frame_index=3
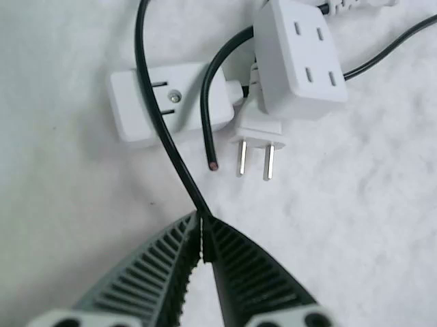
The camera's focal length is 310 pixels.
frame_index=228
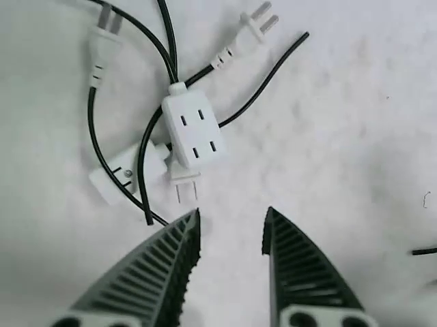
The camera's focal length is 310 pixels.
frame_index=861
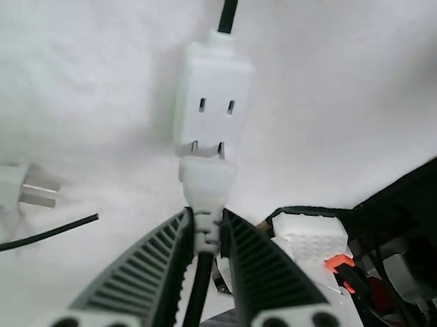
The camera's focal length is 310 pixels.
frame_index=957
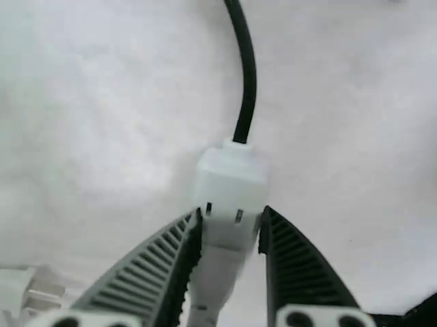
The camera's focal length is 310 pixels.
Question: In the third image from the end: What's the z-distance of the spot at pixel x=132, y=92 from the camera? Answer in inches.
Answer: 8.4 inches.

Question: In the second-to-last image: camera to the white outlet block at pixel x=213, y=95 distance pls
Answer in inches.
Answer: 4.8 inches.

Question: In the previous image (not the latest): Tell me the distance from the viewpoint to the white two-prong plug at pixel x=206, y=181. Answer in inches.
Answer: 4.8 inches.

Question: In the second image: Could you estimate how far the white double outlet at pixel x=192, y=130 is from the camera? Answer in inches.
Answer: 7.8 inches.

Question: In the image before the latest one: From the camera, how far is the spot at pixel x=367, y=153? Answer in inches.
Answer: 7.4 inches.

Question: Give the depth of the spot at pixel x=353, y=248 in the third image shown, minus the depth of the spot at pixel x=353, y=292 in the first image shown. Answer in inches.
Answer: 4.2 inches.

